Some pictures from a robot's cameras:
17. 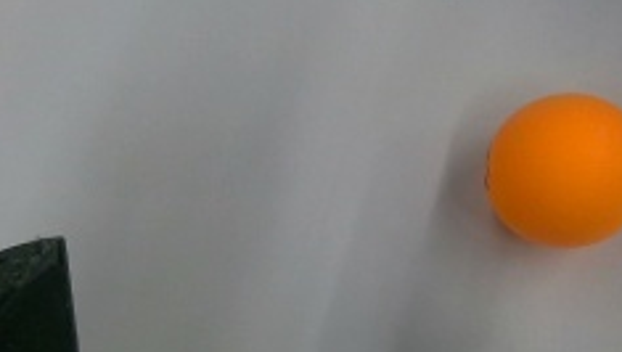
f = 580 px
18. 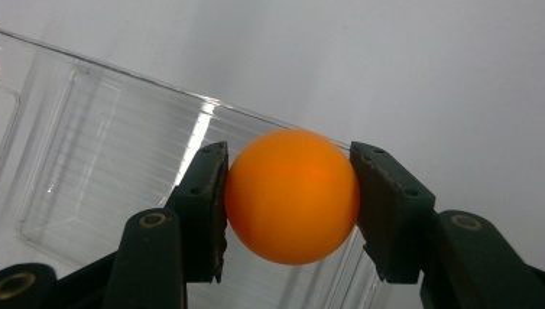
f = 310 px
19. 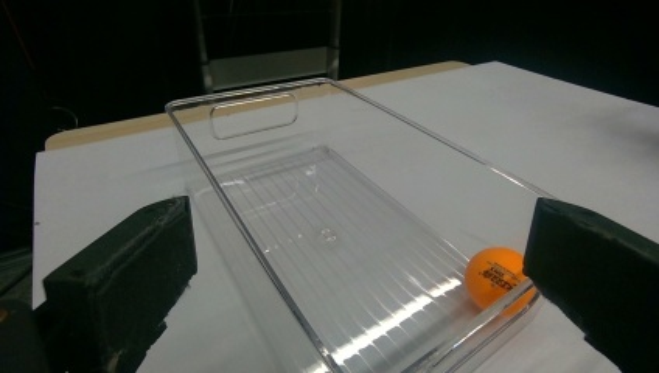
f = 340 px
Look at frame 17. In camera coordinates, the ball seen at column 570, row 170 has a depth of 0.135 m.
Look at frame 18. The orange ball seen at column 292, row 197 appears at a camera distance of 0.073 m.
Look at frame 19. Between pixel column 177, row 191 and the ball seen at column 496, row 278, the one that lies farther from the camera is pixel column 177, row 191.
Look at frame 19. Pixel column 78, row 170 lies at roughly 0.328 m from the camera.
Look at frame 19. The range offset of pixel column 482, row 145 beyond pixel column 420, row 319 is 0.200 m.
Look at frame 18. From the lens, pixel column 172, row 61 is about 0.243 m away.
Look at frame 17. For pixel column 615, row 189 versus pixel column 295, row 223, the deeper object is pixel column 295, row 223.
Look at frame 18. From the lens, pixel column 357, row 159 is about 0.087 m away.
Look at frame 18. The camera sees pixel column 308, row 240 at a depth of 0.074 m.
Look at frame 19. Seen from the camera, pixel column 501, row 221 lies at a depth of 0.245 m.
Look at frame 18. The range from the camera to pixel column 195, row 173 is 0.075 m.
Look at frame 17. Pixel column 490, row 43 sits 0.190 m from the camera.
